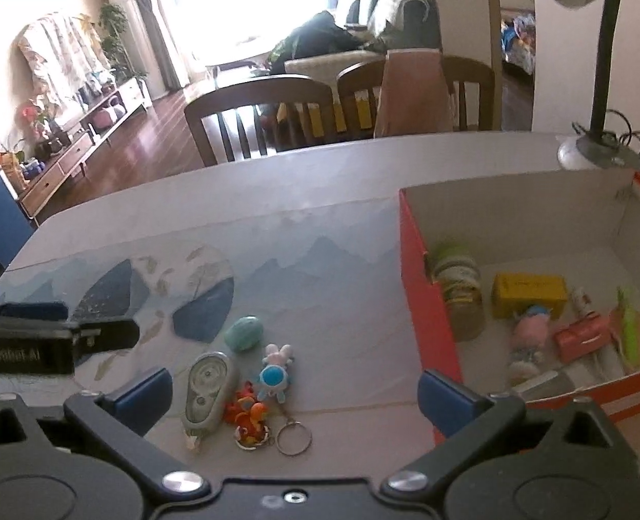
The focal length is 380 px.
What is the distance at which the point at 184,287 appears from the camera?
1.419 feet

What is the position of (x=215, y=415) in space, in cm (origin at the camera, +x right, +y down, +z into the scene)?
(-8.6, 12.8, 28.9)

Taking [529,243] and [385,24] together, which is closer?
[529,243]

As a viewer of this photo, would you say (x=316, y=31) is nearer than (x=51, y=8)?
Yes

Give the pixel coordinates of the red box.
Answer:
(428,292)

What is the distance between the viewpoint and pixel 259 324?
1.151 ft

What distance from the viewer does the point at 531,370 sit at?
0.840 ft

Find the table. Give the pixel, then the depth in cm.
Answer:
(336,179), 54.6 cm

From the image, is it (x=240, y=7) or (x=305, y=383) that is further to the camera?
(x=240, y=7)

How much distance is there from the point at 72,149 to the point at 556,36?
316.0 cm

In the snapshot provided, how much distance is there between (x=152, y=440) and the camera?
0.289 meters

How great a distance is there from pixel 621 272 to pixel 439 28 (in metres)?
1.781

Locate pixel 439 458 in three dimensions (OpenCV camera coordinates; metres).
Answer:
(0.023, 0.037, 0.063)

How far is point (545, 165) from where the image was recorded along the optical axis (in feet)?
1.643

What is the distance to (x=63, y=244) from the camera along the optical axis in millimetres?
575

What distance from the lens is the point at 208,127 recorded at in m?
1.049

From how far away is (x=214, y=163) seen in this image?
3.648 ft

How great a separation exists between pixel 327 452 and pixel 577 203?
0.332 m

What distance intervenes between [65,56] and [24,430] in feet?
12.678
